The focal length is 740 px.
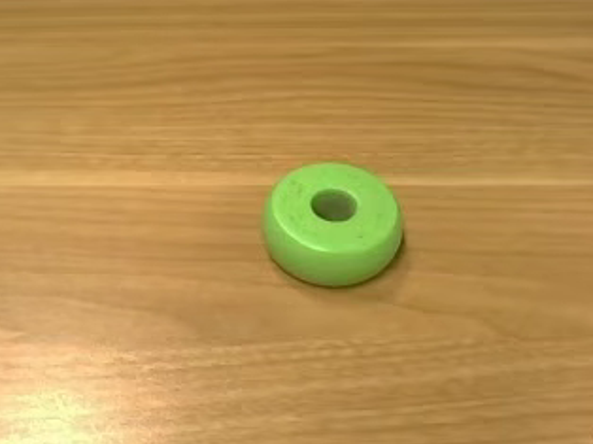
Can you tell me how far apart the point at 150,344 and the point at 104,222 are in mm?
63

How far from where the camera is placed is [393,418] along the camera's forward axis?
0.785 feet

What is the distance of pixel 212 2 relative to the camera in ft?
1.361

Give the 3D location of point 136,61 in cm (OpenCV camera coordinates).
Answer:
(-8.2, -8.2, 37.1)

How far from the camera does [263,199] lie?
0.305 meters

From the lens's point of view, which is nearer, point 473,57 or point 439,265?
point 439,265

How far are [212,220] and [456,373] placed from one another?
109 millimetres

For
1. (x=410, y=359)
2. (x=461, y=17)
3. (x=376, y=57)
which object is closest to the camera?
(x=410, y=359)

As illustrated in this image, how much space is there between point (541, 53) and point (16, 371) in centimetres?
30.4

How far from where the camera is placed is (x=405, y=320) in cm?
26.7

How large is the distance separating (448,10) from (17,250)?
0.902 ft

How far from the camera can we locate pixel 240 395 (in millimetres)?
241

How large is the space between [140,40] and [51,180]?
0.370ft

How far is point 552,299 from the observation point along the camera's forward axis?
278mm

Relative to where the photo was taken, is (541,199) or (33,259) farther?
(541,199)

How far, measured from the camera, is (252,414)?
0.777 feet

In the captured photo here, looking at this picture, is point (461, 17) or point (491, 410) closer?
point (491, 410)

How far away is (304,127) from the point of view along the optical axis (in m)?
0.340

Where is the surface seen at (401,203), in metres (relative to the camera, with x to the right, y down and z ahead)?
(0.043, -0.008, 0.309)

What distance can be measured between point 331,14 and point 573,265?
200 mm

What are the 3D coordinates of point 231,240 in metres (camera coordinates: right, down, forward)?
(-0.026, 0.007, 0.289)

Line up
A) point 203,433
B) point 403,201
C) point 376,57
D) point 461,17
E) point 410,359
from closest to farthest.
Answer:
point 203,433
point 410,359
point 403,201
point 376,57
point 461,17

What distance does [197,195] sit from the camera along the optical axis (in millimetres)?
305
